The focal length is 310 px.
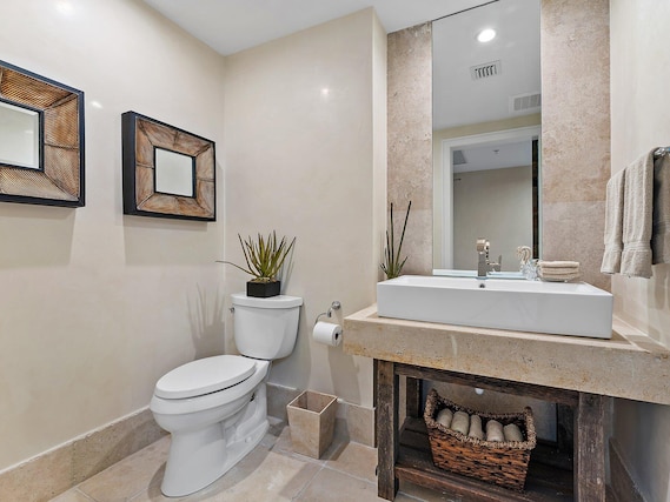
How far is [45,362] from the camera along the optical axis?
1.38 metres

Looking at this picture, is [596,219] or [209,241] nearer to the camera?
[596,219]

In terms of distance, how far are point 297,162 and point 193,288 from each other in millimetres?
1022

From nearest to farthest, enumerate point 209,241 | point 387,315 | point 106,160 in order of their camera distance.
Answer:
1. point 387,315
2. point 106,160
3. point 209,241

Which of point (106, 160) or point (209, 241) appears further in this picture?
point (209, 241)

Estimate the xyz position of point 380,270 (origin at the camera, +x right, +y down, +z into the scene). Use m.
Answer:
(0.27, 0.12, 1.80)

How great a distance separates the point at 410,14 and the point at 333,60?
1.59 feet

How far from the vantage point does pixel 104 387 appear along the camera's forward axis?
5.16ft

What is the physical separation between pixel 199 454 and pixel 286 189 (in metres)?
1.44

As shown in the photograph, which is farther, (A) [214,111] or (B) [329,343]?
(A) [214,111]

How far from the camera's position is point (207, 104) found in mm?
2082

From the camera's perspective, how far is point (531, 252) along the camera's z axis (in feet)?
5.00

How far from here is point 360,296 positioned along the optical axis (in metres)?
1.73

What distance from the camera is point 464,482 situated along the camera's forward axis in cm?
123

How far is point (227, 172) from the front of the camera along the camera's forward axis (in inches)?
85.9

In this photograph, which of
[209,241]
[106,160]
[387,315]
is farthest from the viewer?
[209,241]

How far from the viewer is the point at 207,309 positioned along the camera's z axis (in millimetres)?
2085

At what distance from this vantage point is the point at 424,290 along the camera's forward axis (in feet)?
3.98

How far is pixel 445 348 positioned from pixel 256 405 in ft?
3.99

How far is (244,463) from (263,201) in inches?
57.6

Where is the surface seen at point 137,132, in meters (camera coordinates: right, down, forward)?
(-1.01, -0.61, 1.64)

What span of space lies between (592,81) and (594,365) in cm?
130

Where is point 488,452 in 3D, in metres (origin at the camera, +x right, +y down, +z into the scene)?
(0.61, 0.80, 1.20)
